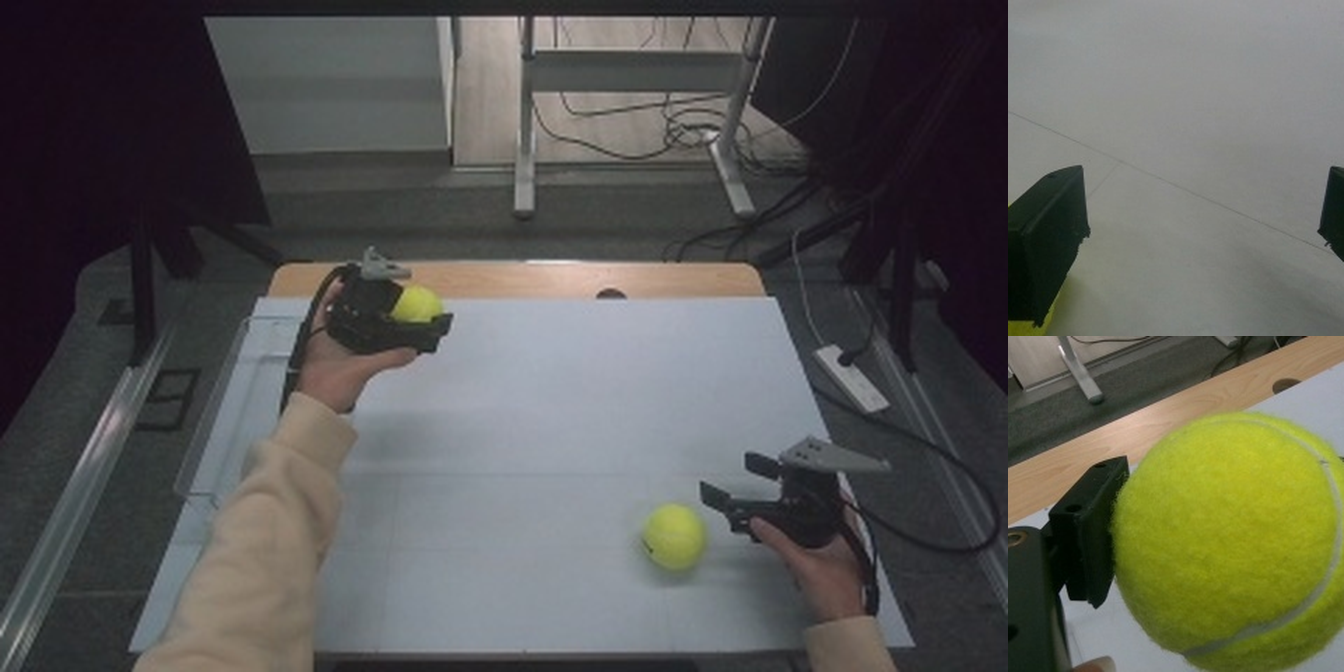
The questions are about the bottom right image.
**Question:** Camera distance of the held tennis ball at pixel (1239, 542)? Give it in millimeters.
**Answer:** 69 millimeters

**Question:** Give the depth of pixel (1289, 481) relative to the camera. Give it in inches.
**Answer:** 2.8 inches

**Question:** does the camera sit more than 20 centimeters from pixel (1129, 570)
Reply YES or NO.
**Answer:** NO

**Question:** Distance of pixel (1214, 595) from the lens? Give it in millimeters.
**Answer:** 69 millimeters

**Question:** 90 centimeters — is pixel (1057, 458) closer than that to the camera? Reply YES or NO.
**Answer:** YES

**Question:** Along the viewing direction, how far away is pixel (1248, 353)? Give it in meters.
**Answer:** 1.580 meters

